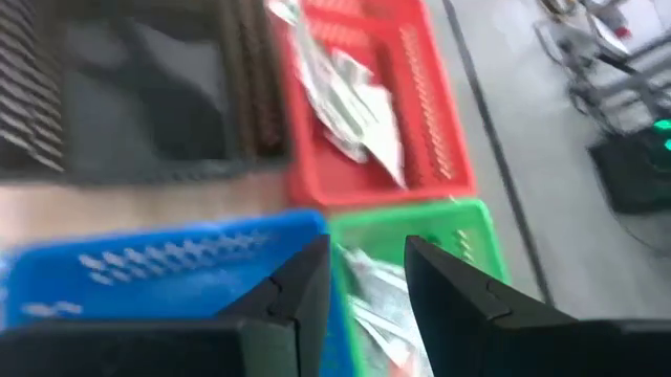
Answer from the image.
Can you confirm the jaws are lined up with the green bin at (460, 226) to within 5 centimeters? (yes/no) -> No
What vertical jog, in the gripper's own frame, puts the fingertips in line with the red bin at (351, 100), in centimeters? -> The gripper's vertical error to the red bin at (351, 100), expressed in its own frame, is 3.0 centimeters up.
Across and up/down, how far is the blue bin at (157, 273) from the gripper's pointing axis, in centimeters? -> Aligning the claw with the blue bin at (157, 273) in the gripper's own frame takes 9.6 centimeters to the left and 3.9 centimeters down.
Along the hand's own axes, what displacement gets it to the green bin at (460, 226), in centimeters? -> It's 7.0 centimeters to the right, 4.5 centimeters down and 10.2 centimeters forward.
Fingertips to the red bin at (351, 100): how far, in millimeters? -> 153 millimeters away.
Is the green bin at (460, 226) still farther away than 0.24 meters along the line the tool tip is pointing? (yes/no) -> No
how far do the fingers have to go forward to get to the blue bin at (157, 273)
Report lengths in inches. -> Around 1.6 inches to go.
